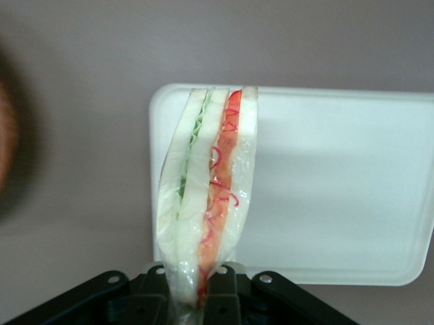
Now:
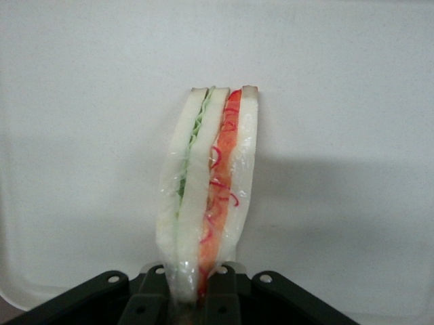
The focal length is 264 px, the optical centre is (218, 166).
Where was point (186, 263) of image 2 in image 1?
moved
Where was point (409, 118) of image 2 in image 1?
[400, 159]
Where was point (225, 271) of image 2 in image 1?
on the gripper
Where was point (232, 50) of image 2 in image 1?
[306, 125]
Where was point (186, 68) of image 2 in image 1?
[280, 134]
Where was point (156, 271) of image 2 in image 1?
on the gripper
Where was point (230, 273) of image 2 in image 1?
on the gripper
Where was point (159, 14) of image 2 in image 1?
[265, 106]
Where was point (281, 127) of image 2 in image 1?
[331, 166]
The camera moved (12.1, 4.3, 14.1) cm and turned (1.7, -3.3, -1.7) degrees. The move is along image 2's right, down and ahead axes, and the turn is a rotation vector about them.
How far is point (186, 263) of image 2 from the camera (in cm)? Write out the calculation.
Same point in image 1: it moved, so can't triangulate
Depth by eye ≈ 11.3 cm
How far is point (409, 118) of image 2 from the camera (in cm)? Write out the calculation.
Same point in image 1: (400, 159)
Lens distortion: small
Corrected for the turn = (400, 159) rotated by (-1.7, 3.3, 1.7) degrees = (423, 173)
Parallax in y = 173 - 118 = 55 px
Pixels from centre = 173 - 166 = 7 px
Depth = (focal length · move down - pixels from centre · move ahead) / parallax = (264 · 4.3 - 7 · 14.1) / 55 = (1135.2 - 98.7) / 55 = 1036.5 / 55 = 18.8 cm
